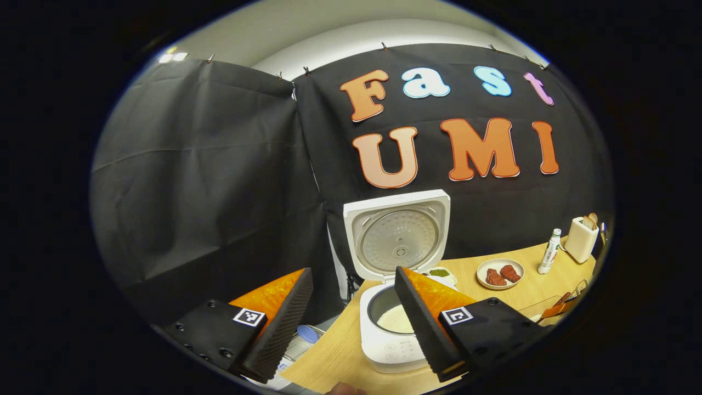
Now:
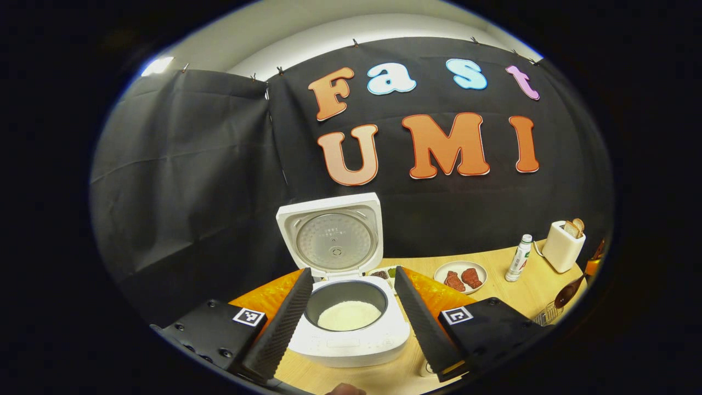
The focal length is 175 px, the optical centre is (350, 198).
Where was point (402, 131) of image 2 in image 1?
[440, 134]
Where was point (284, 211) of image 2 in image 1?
[353, 208]
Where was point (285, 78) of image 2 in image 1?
[313, 79]
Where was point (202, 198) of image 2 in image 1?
[230, 197]
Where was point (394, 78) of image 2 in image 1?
[428, 83]
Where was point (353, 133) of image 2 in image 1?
[392, 134]
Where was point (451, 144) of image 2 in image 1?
[485, 148]
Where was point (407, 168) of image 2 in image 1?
[446, 170]
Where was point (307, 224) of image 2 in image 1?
[377, 222]
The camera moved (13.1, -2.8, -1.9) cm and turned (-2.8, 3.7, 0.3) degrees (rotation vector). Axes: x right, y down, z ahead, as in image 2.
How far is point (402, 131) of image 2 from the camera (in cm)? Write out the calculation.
Match in image 1: (440, 134)
Lens distortion: too large to triangulate
Depth ≈ 68.0 cm
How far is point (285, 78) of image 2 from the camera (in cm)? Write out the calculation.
Match in image 1: (313, 79)
Lens distortion: too large to triangulate
Depth ≈ 86.0 cm
